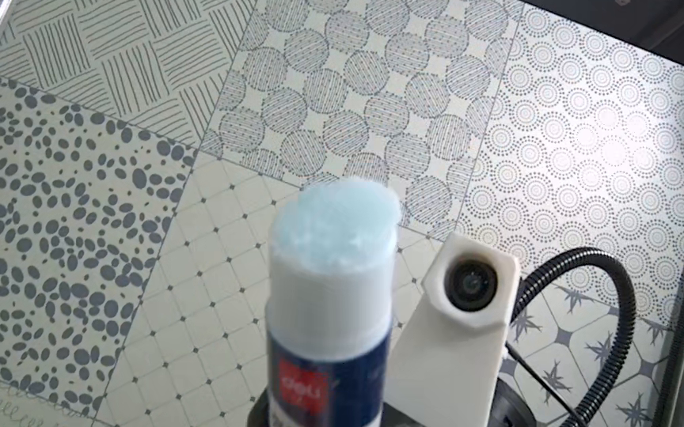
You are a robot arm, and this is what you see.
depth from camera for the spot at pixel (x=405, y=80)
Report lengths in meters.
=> 0.723
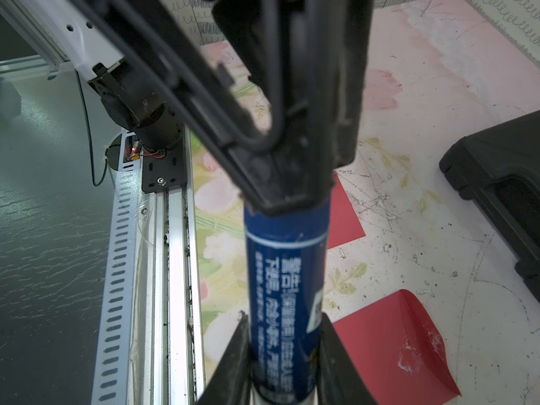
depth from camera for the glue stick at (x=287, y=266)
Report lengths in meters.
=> 0.060
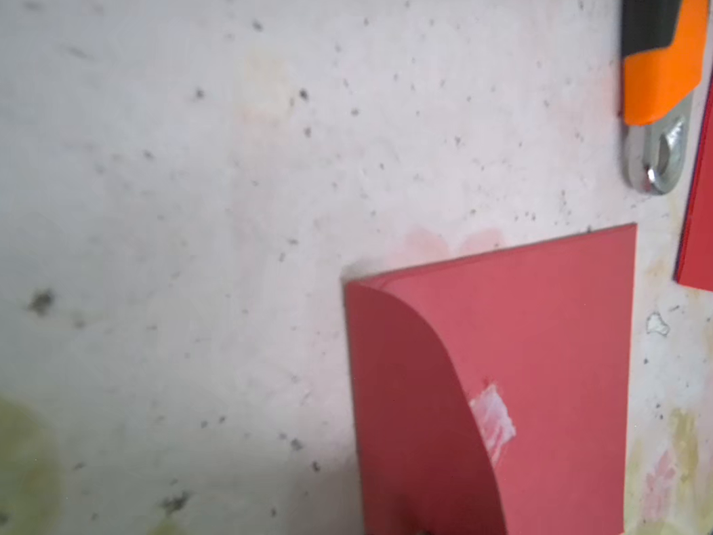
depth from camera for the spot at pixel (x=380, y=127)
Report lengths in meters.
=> 0.093
